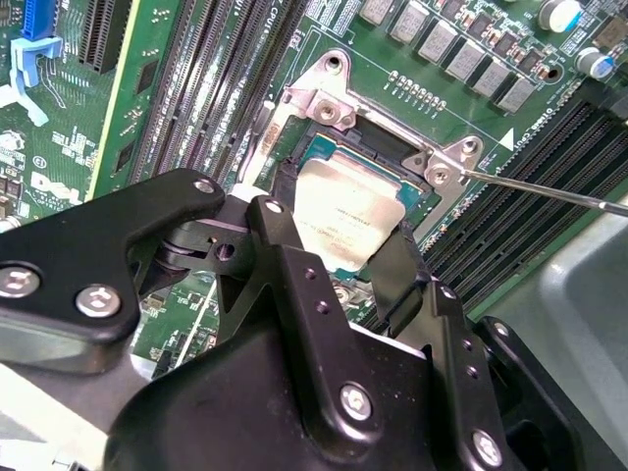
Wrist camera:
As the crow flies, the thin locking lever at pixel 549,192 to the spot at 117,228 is 109 mm.
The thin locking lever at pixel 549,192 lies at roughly 106 mm from the camera.
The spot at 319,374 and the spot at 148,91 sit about 105 mm from each other.
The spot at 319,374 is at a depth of 64 mm.
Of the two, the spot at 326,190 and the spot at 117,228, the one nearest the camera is the spot at 117,228.
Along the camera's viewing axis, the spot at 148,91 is 123 mm out.
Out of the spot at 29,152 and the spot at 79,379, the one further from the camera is the spot at 29,152.
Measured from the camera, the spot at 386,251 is 149 mm away.
